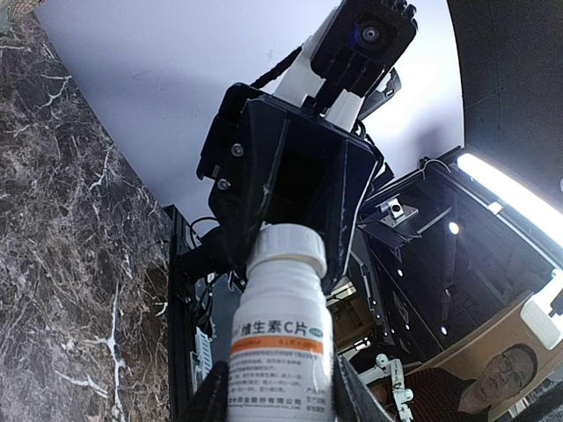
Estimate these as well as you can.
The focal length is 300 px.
Between the point at x=417, y=80 and the point at x=432, y=365, the one more in the foreground is the point at x=417, y=80.
The estimated depth of the point at x=289, y=327 from the camera is 7.9 cm.
From the look of it, the point at x=175, y=94 is 62.2 cm from the camera.
Seen from the camera, the point at x=142, y=81 lies at a depth of 58.3 cm.
The point at x=456, y=130 appears at a camera distance of 85.3 cm.
Looking through the camera, the point at x=164, y=170 is about 70.9 cm away.
